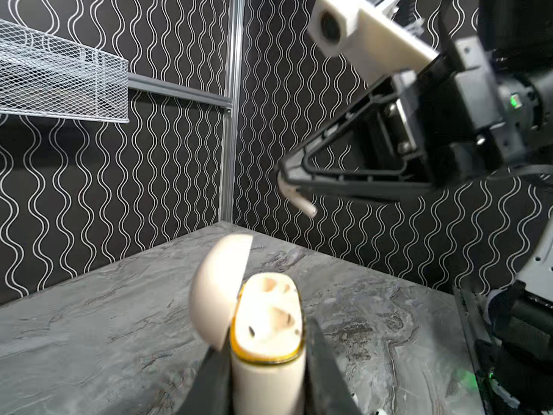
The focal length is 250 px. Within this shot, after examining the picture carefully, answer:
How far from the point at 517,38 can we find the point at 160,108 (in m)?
0.707

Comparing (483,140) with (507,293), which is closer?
(483,140)

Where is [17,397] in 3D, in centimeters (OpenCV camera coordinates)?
(-30.4, 20.8, 31.0)

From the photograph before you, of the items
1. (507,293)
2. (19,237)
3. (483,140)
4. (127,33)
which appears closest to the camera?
(483,140)

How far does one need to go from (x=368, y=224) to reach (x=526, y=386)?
420 mm

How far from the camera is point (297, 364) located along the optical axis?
0.069 m

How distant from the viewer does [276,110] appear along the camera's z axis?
809 mm

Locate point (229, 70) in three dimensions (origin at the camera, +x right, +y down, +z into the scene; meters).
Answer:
(-0.163, -0.441, 0.840)

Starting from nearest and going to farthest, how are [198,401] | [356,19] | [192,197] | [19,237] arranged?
1. [198,401]
2. [356,19]
3. [19,237]
4. [192,197]

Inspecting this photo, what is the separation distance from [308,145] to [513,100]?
12.0cm

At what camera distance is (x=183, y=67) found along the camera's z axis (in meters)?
0.699

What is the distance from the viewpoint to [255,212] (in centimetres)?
92.2

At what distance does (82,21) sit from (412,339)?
84.3 cm

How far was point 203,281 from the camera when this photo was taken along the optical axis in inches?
3.08

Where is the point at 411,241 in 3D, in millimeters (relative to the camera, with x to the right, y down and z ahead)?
(355, 81, 684)

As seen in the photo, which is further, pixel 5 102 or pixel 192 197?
pixel 192 197

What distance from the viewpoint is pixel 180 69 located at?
69.2 cm

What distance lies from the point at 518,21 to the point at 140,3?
2.330ft

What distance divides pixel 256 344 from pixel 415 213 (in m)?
0.698

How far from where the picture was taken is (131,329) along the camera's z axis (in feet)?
1.384

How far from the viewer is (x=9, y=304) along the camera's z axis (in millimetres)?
441

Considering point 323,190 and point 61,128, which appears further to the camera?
point 61,128

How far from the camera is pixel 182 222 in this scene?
0.810 metres
